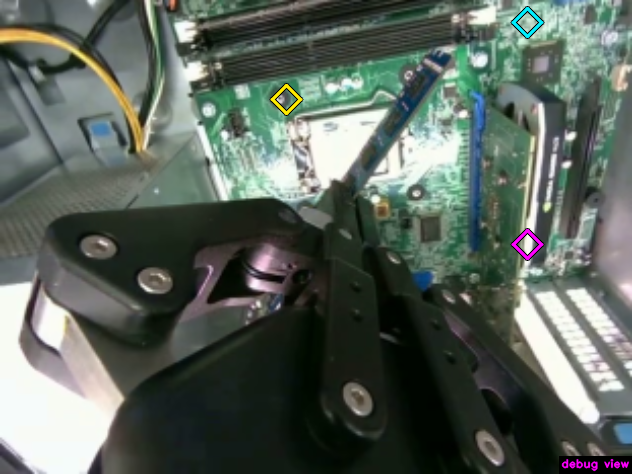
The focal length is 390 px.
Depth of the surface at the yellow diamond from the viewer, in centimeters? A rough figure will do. 23 centimeters or so.
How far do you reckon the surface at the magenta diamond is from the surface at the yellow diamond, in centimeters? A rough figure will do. They're about 15 centimeters apart.
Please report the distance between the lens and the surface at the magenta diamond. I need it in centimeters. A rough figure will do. It's 19 centimeters away.
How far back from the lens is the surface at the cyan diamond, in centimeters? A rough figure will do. Maybe 20 centimeters.
